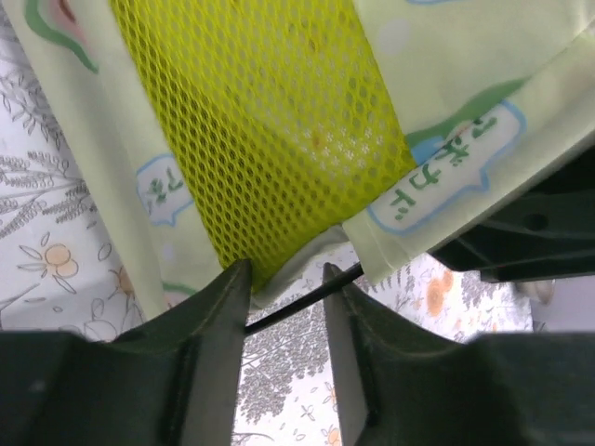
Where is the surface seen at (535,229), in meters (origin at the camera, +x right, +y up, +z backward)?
(0.106, -0.001, -0.155)

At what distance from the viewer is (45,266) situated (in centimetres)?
17.2

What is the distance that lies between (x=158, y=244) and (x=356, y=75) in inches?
4.22

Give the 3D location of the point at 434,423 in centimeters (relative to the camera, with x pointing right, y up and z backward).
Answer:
(1.9, -2.6, -4.7)

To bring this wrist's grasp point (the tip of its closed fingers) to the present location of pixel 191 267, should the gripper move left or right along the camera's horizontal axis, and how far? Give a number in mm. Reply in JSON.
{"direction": "left", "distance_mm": 41}

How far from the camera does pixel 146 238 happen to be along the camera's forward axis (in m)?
0.17

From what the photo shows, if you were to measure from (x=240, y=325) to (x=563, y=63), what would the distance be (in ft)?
0.39

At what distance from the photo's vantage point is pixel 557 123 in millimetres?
96

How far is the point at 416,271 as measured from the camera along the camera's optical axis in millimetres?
411

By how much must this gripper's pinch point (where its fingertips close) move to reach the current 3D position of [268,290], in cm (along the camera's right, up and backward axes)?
(-0.8, -0.9, -0.2)

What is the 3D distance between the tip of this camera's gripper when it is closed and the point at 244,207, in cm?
3.1

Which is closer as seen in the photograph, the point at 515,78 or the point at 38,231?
the point at 515,78

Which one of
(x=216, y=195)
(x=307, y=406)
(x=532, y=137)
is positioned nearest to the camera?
(x=532, y=137)

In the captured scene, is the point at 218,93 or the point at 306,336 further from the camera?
the point at 306,336

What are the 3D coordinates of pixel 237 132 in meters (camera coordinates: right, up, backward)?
(-0.020, 0.035, -0.137)

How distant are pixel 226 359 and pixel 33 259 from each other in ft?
0.42

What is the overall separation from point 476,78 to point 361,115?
1.37 inches

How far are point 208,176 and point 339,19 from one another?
2.87 inches

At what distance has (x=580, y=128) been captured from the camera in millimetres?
93

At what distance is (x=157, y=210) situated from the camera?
0.511ft

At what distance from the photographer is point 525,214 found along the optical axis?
158mm

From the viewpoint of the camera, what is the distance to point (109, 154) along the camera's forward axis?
0.16 meters

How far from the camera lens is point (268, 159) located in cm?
13.6

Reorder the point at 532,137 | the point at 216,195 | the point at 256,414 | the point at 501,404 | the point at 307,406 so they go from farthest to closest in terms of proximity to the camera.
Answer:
the point at 307,406 > the point at 256,414 > the point at 216,195 > the point at 532,137 > the point at 501,404

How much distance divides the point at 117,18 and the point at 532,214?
0.19 meters

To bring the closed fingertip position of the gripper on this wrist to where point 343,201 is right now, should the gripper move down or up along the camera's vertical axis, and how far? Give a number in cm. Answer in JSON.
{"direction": "up", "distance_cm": 2.7}

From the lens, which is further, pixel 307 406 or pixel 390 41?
pixel 307 406
